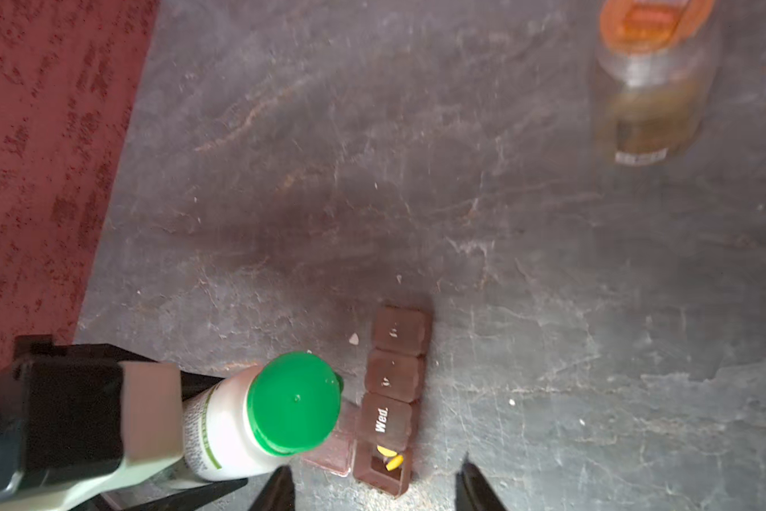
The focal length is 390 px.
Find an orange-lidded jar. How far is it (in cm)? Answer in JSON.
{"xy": [652, 63], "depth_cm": 15.2}
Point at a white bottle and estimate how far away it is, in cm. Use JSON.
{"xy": [237, 430], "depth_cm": 17.9}
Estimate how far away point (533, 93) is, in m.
0.268
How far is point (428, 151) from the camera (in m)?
0.305
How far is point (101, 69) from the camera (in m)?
0.634
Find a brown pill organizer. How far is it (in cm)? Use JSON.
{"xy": [392, 406], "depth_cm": 25.7}
